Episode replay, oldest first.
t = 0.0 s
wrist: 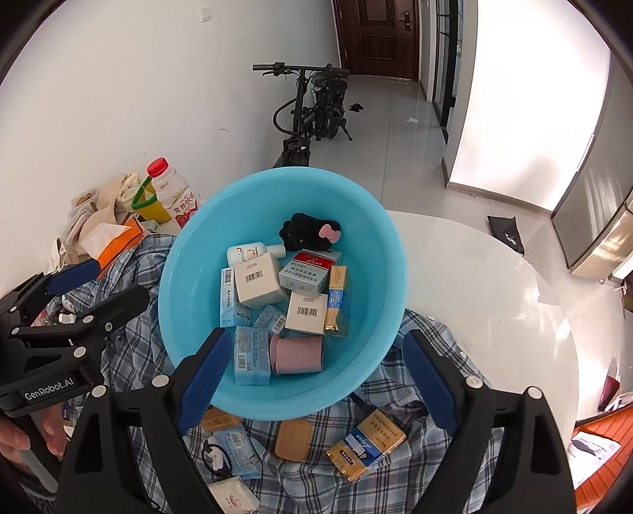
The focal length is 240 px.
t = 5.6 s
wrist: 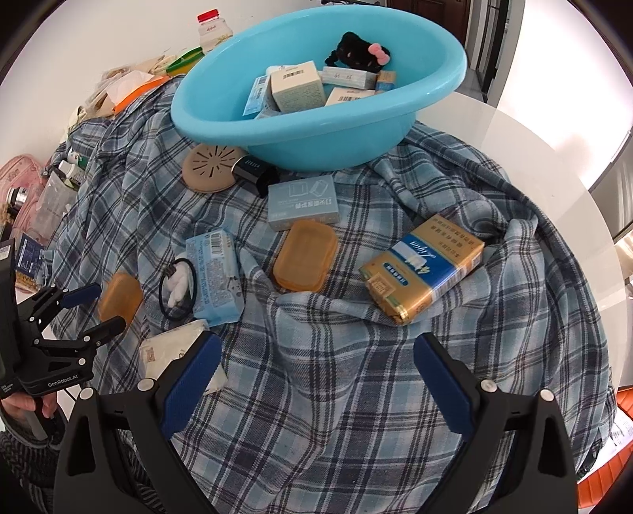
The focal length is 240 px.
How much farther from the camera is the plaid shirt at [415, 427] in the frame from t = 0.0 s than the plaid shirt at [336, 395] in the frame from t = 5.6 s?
86 millimeters
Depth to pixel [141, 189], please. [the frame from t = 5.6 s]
243 millimeters
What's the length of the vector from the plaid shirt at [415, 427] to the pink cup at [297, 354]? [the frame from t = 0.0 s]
174 millimeters
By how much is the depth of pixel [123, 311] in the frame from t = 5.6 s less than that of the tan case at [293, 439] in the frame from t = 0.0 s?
52 millimeters
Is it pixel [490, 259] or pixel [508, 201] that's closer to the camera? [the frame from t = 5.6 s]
pixel [490, 259]
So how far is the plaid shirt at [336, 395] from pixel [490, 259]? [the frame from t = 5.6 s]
149 millimeters
